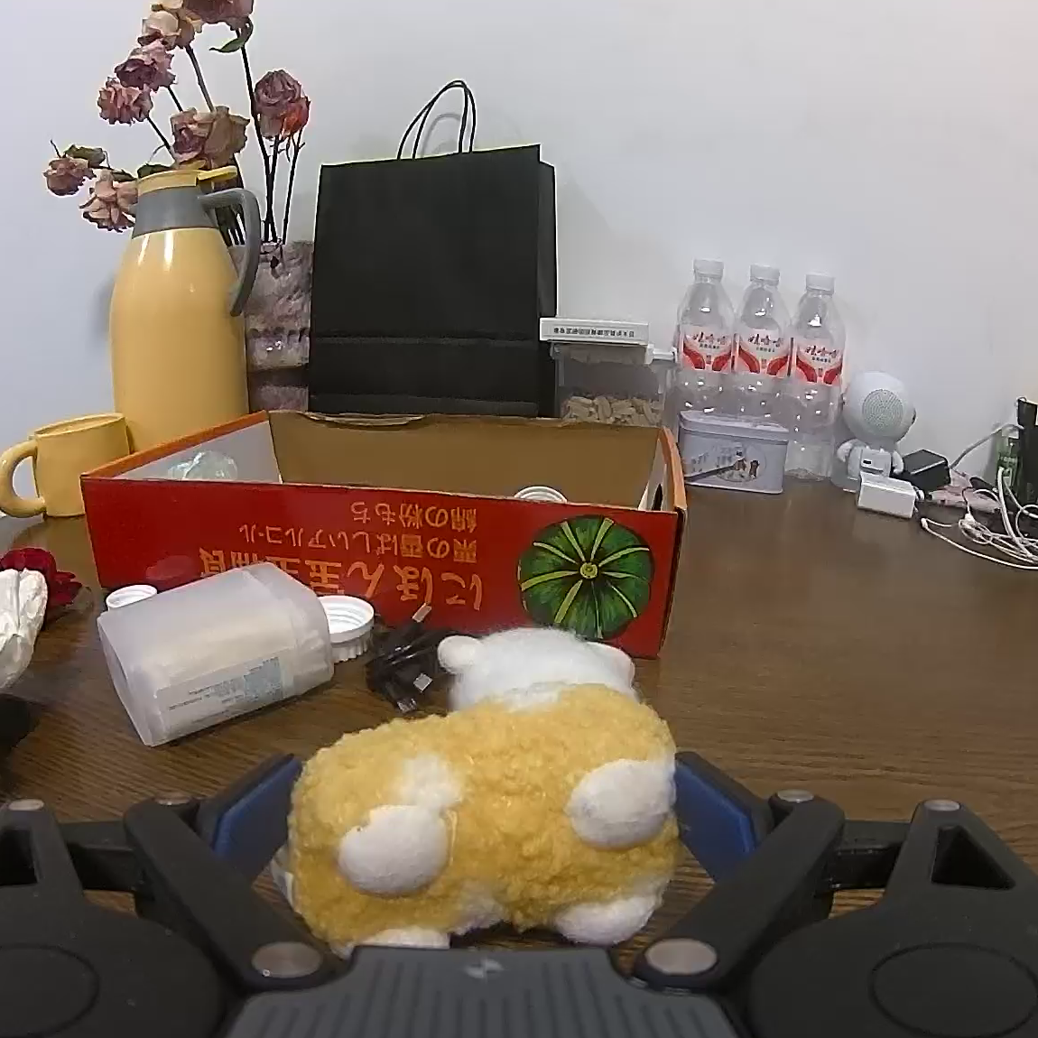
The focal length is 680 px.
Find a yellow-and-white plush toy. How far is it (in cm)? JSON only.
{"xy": [526, 807], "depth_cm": 12.0}
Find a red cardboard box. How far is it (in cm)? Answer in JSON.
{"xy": [401, 514], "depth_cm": 29.8}
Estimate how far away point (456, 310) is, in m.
0.629
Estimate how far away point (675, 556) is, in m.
0.282
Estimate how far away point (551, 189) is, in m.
0.598
